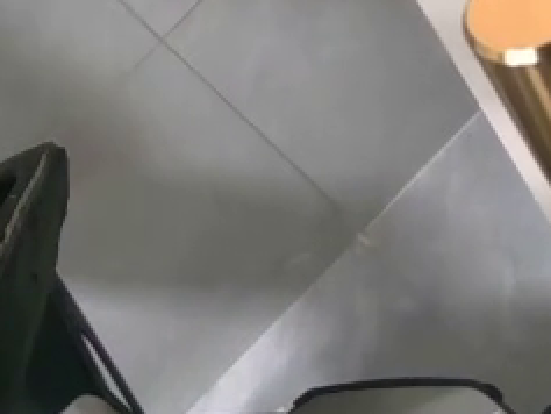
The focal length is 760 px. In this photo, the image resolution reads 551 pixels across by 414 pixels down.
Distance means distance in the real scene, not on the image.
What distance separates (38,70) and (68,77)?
0.080 feet

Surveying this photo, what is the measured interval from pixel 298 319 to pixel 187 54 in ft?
1.31

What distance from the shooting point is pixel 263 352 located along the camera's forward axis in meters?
0.94

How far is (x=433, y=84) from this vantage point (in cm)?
80.1

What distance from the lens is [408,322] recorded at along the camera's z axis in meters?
0.85

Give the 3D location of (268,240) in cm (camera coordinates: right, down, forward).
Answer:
(-0.7, 3.6, 83.6)

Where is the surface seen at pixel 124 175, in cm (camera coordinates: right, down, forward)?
(-13.7, -2.9, 70.0)

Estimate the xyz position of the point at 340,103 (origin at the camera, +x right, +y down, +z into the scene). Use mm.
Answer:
(66, -105, 763)

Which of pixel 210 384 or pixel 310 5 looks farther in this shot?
pixel 210 384

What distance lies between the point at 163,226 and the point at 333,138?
0.641 feet

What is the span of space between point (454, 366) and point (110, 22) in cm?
48.9

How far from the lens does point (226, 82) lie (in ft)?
2.25

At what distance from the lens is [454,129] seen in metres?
0.86

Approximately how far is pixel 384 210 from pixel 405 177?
4.7 cm

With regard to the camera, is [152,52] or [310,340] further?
[310,340]

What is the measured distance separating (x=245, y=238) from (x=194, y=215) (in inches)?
2.96

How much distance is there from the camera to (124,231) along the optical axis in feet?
2.43

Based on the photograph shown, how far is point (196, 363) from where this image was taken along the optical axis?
909 millimetres

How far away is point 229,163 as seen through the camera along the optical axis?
747 mm

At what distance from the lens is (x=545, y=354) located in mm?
748
